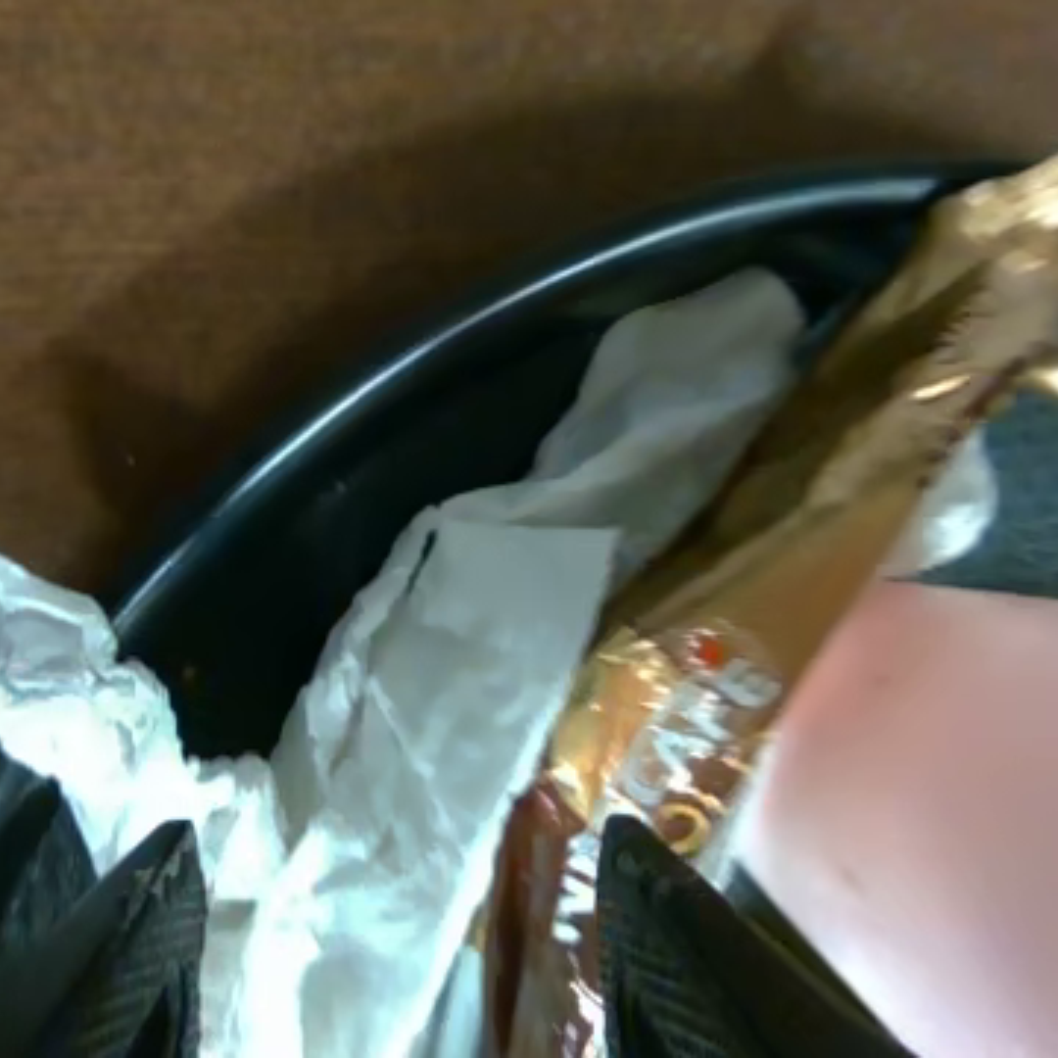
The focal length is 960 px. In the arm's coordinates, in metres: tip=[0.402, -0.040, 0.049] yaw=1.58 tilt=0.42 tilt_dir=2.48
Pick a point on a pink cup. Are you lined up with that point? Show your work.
Pink cup: at (1050, 794)
Where the gripper would land: (333, 752)
Offset right in the image ≈ 0.067 m
Offset up in the image ≈ 0.005 m (measured parallel to the ground, though from here the point appears below the landing spot)
Image right, in the arm's axes = (cos(yaw), sin(yaw)) = (cos(1.58), sin(1.58)) = (-0.009, 1.000)
Image up, in the arm's axes = (-sin(yaw), cos(yaw)) = (-1.000, -0.009)
Move = offset right × image right + offset up × image up = 0.067 × (-0.009, 1.000) + 0.005 × (-1.000, -0.009) = (-0.006, 0.067) m
Goal = tip + move = (0.402, -0.040) + (-0.006, 0.067) = (0.396, 0.027) m
Length of the move = √((-0.006)² + 0.067²) = 0.067 m
Lined up (within 0.02 m)? 0.067 ≥ 0.02, so no
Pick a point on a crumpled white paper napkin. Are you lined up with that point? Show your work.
Crumpled white paper napkin: at (436, 650)
Where the gripper would land: (333, 752)
Offset right in the image ≈ 0.013 m
Offset up in the image ≈ 0.014 m
Image right, in the arm's axes = (cos(yaw), sin(yaw)) = (cos(1.58), sin(1.58)) = (-0.009, 1.000)
Image up, in the arm's axes = (-sin(yaw), cos(yaw)) = (-1.000, -0.009)
Move = offset right × image right + offset up × image up = 0.013 × (-0.009, 1.000) + 0.014 × (-1.000, -0.009) = (-0.014, 0.013) m
Goal = tip + move = (0.402, -0.040) + (-0.014, 0.013) = (0.388, -0.027) m
Length of the move = √((-0.014)² + 0.013²) = 0.019 m
Lined up (within 0.02 m)? 0.019 < 0.02, so yes
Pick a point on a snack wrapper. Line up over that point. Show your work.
Snack wrapper: at (844, 412)
Where the gripper would land: (333, 752)
Offset right in the image ≈ 0.072 m
Offset up in the image ≈ 0.045 m
Image right, in the arm's axes = (cos(yaw), sin(yaw)) = (cos(1.58), sin(1.58)) = (-0.009, 1.000)
Image up, in the arm's axes = (-sin(yaw), cos(yaw)) = (-1.000, -0.009)
Move = offset right × image right + offset up × image up = 0.072 × (-0.009, 1.000) + 0.045 × (-1.000, -0.009) = (-0.046, 0.072) m
Goal = tip + move = (0.402, -0.040) + (-0.046, 0.072) = (0.356, 0.032) m
Length of the move = √((-0.046)² + 0.072²) = 0.085 m
Lined up to begin with (within 0.02 m)? 0.085 ≥ 0.02, so no
